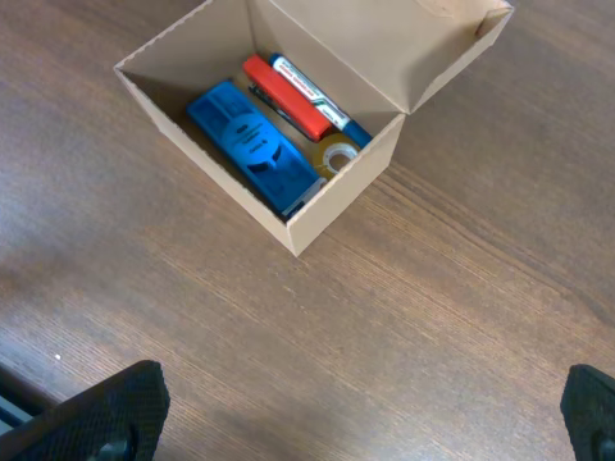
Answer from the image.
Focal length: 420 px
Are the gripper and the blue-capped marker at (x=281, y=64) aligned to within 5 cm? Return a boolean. False
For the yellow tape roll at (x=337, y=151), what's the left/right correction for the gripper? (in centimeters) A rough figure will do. Close to 3 cm left.
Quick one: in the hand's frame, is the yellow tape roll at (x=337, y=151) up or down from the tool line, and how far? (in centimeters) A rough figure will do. It's 3 cm down.
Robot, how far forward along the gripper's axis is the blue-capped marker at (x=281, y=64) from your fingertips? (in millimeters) 360 mm from the fingertips.
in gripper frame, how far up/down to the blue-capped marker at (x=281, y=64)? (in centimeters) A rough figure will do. It's 5 cm up in the gripper's frame.
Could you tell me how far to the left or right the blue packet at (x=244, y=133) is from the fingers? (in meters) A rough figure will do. 0.12 m left, more or less.
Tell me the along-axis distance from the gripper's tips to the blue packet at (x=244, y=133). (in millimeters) Estimated 325 mm.
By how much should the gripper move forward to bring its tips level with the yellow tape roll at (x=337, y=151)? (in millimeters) Estimated 341 mm.
